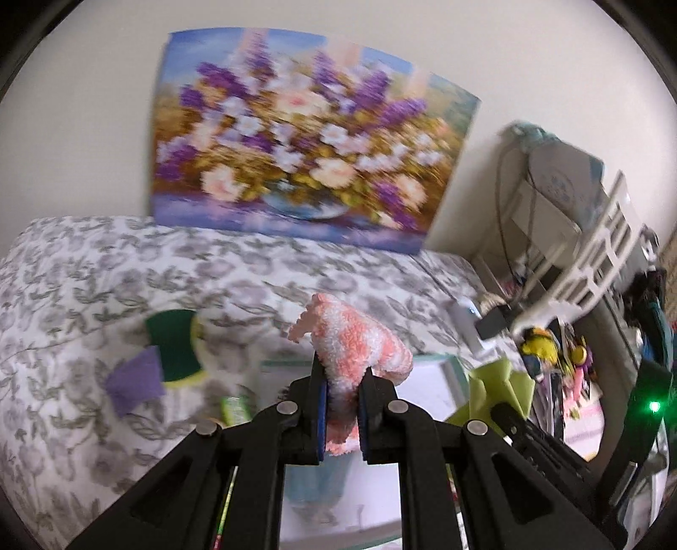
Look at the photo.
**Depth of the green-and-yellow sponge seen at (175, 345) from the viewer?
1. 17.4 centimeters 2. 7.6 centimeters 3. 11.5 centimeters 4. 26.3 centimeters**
4. 26.3 centimeters

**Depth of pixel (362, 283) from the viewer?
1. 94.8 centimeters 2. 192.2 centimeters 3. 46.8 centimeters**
3. 46.8 centimeters

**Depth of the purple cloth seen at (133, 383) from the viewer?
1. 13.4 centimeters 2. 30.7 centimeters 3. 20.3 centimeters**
3. 20.3 centimeters

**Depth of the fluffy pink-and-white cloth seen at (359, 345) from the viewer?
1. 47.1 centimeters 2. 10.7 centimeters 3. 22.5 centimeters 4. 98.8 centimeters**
2. 10.7 centimeters

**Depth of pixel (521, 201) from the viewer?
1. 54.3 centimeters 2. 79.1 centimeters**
1. 54.3 centimeters

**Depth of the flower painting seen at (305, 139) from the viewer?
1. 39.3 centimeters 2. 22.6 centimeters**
1. 39.3 centimeters

